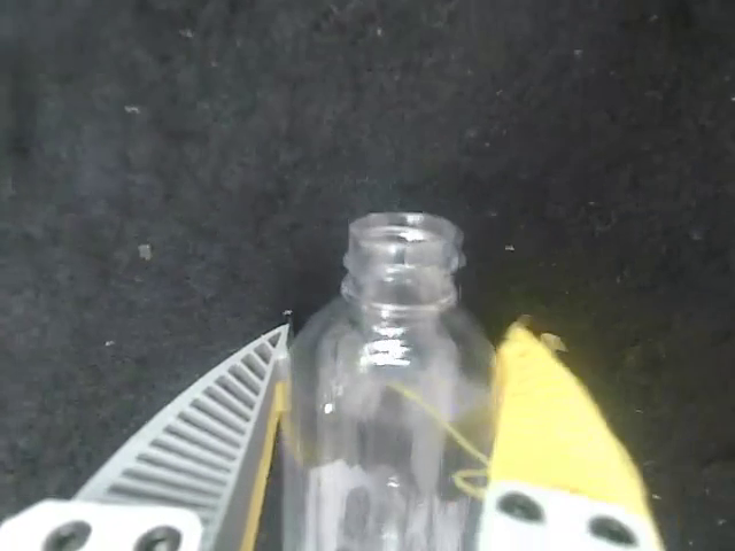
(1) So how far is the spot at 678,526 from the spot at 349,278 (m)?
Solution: 0.117
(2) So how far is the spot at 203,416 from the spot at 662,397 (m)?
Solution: 0.106
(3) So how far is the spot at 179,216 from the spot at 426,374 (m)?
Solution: 0.060
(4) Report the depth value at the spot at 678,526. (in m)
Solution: 0.142
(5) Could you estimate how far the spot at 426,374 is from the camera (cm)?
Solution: 10.5
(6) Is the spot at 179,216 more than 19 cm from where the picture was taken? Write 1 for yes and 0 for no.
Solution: 0
